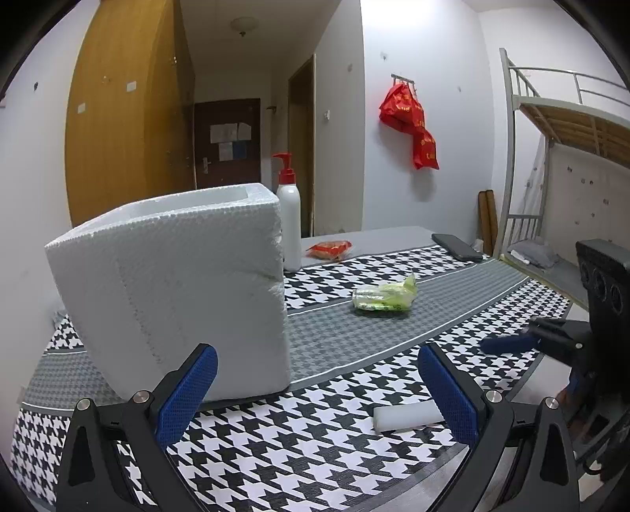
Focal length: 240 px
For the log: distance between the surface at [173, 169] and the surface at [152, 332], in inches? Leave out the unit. 86.6
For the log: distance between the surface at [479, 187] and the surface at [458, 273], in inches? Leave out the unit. 81.0
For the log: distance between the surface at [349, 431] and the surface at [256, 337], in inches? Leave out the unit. 4.1
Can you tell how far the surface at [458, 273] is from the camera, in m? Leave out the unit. 0.416
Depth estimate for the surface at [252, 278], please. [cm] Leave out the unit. 14.4
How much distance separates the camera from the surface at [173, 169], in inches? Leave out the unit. 68.4
